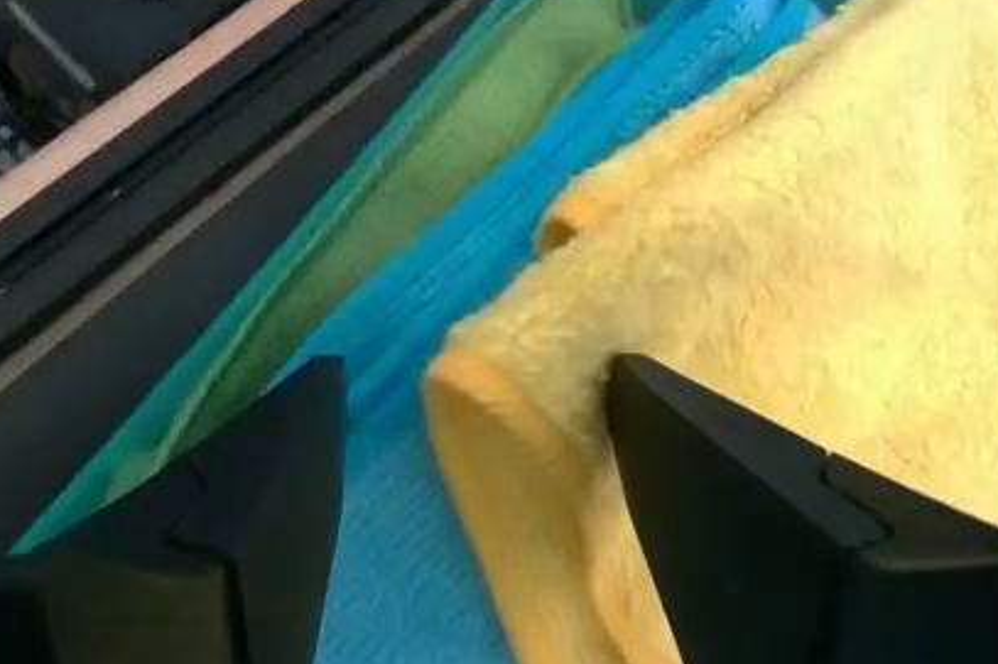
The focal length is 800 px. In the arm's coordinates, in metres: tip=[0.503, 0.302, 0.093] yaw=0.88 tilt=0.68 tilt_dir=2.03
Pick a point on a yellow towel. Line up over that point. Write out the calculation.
Yellow towel: at (859, 246)
Going straight down, the gripper lands at: (484, 395)
Offset right in the image: about 0.067 m
Offset up in the image: about 0.026 m
Image right, in the arm's axes = (cos(yaw), sin(yaw)) = (cos(0.88), sin(0.88)) = (0.637, 0.771)
Image up, in the arm's axes = (-sin(yaw), cos(yaw)) = (-0.771, 0.637)
Move = offset right * image right + offset up * image up = 0.067 * (0.637, 0.771) + 0.026 * (-0.771, 0.637) = (0.023, 0.068) m
Goal = tip + move = (0.503, 0.302) + (0.023, 0.068) = (0.526, 0.370) m
Length of the move = sqrt(0.023^2 + 0.068^2) = 0.072 m
Lined up before the move (within 0.02 m)? 0.072 >= 0.02, so no
